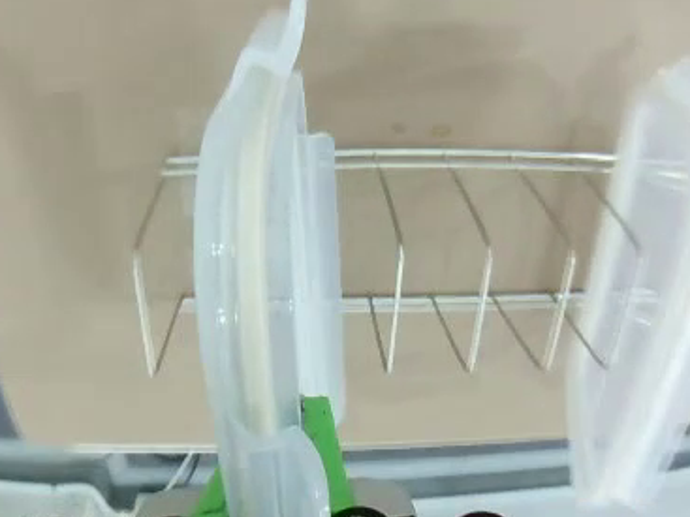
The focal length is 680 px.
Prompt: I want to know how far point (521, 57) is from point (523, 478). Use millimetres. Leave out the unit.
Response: 1548

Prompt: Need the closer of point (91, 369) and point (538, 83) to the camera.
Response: point (538, 83)

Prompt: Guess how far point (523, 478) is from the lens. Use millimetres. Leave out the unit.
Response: 1683

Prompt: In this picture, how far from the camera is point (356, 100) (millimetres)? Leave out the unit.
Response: 351

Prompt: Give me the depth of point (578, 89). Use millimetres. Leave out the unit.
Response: 350

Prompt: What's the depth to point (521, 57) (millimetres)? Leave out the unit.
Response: 342

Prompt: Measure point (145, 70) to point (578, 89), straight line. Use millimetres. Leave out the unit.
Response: 230

